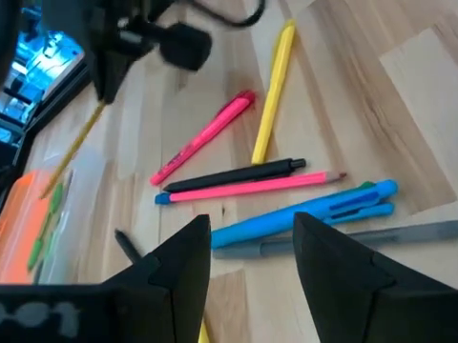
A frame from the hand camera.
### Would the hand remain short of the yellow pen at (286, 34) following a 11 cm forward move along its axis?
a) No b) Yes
b

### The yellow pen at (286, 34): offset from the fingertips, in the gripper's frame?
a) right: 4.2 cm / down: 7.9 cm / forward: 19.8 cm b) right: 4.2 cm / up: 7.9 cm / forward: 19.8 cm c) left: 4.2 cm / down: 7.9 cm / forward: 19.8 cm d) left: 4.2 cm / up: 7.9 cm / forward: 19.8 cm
b

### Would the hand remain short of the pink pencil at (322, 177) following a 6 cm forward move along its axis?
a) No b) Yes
b

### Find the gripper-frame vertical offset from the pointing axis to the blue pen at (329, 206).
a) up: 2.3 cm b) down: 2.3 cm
b

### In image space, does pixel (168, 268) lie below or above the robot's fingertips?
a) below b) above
a

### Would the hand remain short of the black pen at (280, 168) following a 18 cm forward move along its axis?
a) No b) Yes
a

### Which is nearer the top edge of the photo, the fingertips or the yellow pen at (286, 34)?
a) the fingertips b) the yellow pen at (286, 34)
b

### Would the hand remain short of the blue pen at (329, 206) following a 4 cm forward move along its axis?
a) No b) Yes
b

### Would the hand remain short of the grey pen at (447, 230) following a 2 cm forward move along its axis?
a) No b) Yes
b

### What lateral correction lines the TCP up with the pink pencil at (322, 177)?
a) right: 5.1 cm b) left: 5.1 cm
a

